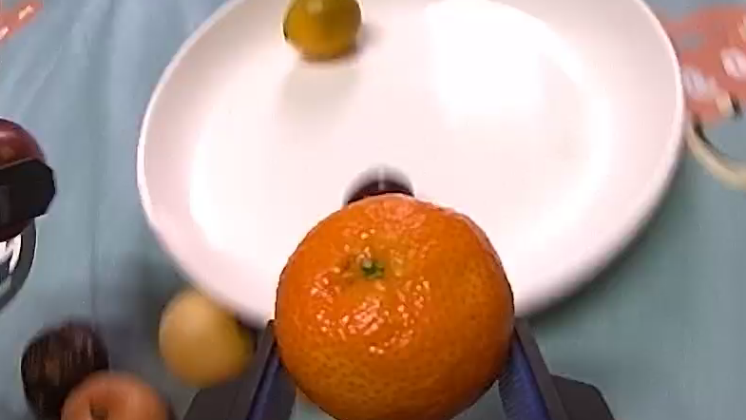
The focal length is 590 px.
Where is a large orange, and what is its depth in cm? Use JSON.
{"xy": [395, 302], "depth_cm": 10.0}
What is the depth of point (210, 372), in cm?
20.3
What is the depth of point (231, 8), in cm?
32.2
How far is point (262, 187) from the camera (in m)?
0.27
